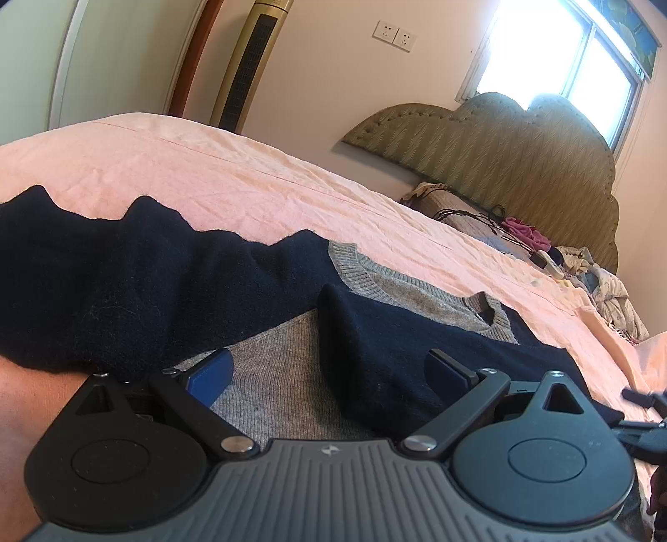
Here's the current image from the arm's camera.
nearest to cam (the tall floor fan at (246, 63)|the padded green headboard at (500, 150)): the tall floor fan
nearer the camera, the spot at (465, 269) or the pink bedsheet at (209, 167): the pink bedsheet at (209, 167)
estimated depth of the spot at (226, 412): 115 mm
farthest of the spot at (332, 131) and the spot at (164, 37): the spot at (332, 131)
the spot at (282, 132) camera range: 1182 mm
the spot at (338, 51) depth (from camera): 1004 mm
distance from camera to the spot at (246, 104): 961 mm
